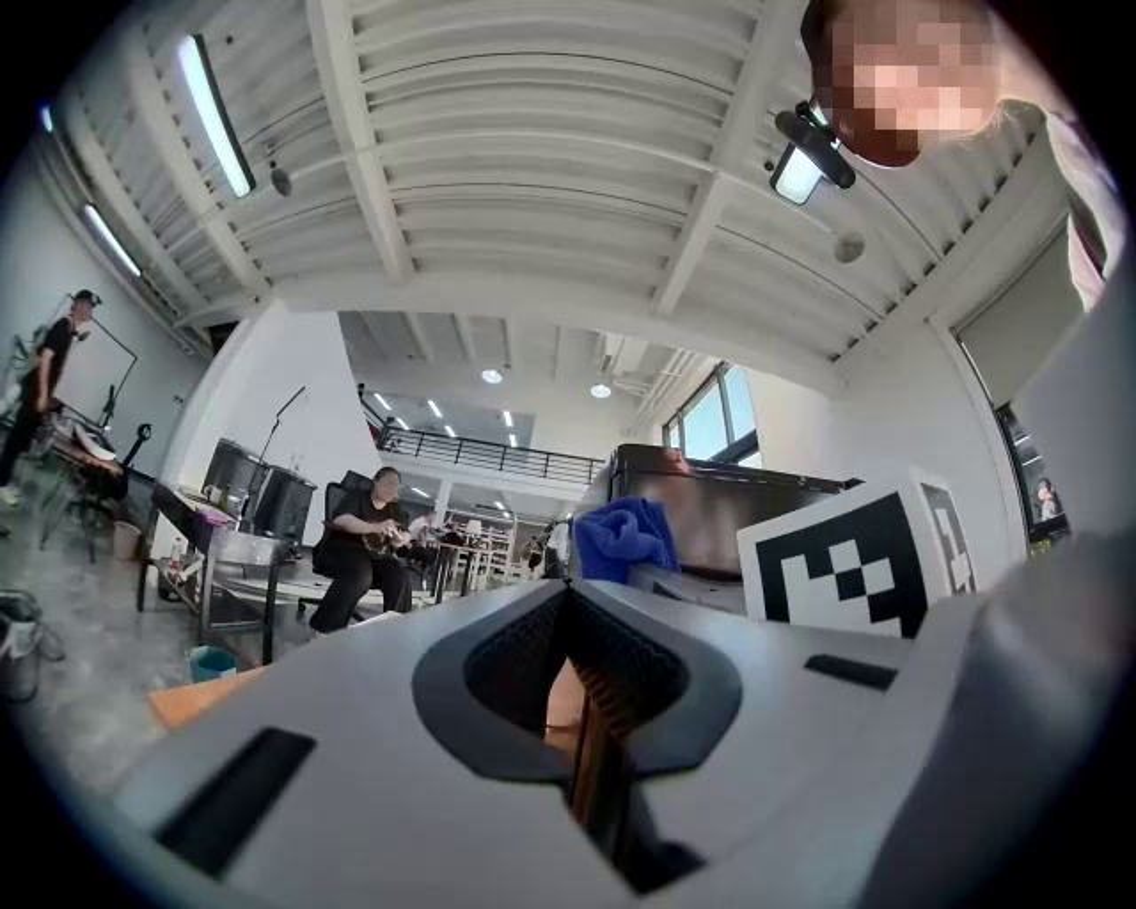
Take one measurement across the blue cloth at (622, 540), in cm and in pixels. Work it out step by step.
True size ~ 7.4 cm
Edge pixels: (576, 551), (668, 530)
Size in the image = sqrt((668 - 576)**2 + (551 - 530)**2) = 94 px
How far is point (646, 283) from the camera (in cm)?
169.5
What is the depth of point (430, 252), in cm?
157.1
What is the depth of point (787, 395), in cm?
255.6
